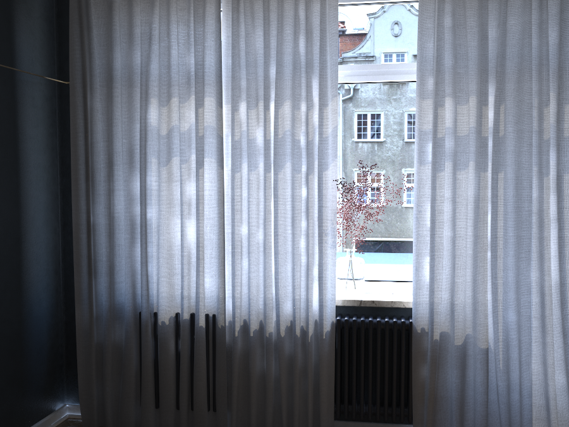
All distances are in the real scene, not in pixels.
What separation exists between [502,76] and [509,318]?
1.30 m

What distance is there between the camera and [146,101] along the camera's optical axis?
11.0 ft

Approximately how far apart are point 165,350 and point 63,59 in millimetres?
1934

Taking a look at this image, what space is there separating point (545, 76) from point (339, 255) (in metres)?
1.55

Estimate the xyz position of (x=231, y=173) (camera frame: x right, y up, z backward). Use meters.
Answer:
(-0.30, 0.23, -3.23)

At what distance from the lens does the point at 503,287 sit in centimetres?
298

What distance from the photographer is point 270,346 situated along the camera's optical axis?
127 inches

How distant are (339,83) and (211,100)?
82 cm

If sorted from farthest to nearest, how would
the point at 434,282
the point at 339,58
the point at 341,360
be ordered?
the point at 339,58
the point at 341,360
the point at 434,282

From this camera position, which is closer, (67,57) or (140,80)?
(140,80)

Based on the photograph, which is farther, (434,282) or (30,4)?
(30,4)

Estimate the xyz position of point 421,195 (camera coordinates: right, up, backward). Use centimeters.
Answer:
(75, 10, -308)

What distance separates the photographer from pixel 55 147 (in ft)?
11.8

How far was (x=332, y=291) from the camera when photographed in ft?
10.5

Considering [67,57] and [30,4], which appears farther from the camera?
[67,57]

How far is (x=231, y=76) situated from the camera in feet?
10.5

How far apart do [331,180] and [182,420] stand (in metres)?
1.69

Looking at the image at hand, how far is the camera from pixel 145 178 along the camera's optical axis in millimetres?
3355

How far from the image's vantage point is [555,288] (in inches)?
117

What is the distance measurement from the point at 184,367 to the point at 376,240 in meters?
1.41

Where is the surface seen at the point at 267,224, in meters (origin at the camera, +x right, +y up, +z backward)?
(-0.10, -0.07, -3.20)

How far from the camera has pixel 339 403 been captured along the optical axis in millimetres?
3222

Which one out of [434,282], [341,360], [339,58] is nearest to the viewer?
[434,282]
